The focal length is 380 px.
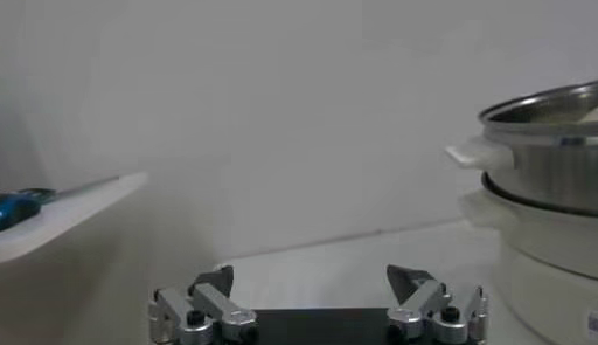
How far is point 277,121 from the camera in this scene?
694mm

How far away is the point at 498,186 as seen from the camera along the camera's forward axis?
0.39 meters

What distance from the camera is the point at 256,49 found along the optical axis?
0.67m

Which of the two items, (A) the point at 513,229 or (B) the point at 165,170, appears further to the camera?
(B) the point at 165,170

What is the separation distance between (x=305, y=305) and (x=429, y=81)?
425mm

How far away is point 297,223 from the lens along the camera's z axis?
73.4 cm

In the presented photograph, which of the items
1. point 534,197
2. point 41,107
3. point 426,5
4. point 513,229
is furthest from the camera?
point 41,107

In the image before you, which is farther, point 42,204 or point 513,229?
point 42,204

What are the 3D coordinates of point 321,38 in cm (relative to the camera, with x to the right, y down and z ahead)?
(3.8, -22.8, 66.0)

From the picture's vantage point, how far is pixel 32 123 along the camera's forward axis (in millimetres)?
718

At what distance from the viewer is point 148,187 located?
73.3cm

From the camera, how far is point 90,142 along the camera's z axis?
720mm

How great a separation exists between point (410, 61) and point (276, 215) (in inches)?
14.37

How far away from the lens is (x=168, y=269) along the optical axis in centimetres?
77.1

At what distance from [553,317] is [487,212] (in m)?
0.11

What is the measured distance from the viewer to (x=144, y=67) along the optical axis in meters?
0.69

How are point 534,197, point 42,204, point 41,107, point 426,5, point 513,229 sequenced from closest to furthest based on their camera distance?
point 534,197 → point 513,229 → point 42,204 → point 426,5 → point 41,107

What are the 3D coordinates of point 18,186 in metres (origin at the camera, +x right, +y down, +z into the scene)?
(-0.561, 0.028, 0.747)

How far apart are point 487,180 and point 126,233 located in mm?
657

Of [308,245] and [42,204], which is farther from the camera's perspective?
[308,245]

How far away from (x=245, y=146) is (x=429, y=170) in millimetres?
336

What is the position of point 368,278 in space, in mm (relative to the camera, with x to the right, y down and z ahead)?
(103, 158, 568)

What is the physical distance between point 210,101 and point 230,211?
0.21 m
